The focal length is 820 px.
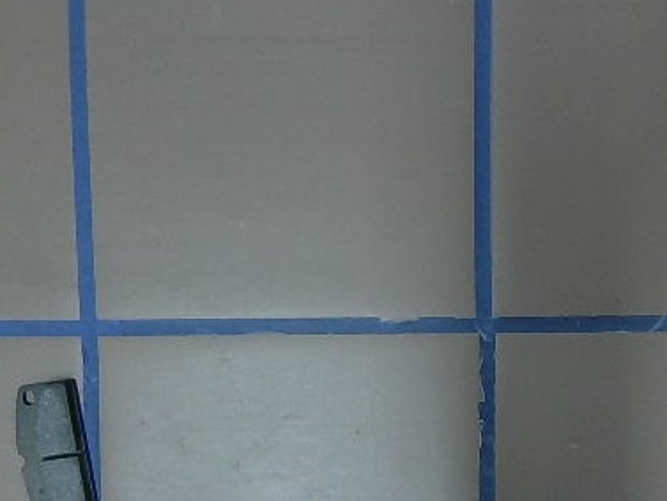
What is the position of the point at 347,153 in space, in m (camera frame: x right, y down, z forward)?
(0.009, -0.058, 0.496)

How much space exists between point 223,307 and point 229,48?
6.02 inches

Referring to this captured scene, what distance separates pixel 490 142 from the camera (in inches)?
19.19

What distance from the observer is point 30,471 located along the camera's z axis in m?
0.50

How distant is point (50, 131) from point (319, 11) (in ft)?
0.57

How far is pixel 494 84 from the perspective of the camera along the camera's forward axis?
0.49 m

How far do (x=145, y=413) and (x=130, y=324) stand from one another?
0.179 feet

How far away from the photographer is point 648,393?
474 millimetres

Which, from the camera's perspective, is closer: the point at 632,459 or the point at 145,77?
the point at 632,459

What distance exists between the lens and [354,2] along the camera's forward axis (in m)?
0.50

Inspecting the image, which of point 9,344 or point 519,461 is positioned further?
point 9,344

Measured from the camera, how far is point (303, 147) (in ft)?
1.64

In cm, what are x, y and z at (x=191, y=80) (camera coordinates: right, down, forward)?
(-8.3, -10.0, 50.6)

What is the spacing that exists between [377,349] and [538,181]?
13.9cm

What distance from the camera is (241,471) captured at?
0.50 m

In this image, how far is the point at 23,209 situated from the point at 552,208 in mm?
317

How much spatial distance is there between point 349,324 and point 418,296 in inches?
1.77

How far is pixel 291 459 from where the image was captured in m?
0.49

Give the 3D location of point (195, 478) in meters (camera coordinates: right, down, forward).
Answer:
(-0.084, 0.139, 0.501)

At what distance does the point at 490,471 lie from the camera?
0.48 meters
